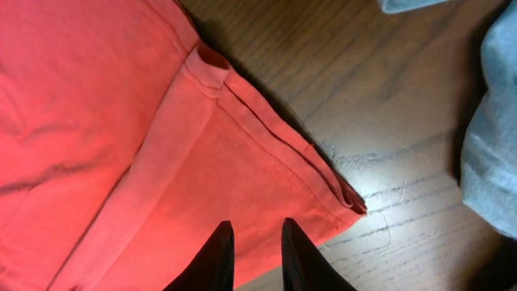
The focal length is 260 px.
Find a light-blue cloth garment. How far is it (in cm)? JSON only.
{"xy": [489, 154], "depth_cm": 12.9}
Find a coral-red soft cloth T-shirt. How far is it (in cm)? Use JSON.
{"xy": [151, 152], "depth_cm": 20.2}
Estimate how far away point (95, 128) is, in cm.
20.5
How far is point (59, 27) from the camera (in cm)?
17.9
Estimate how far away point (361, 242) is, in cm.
19.5
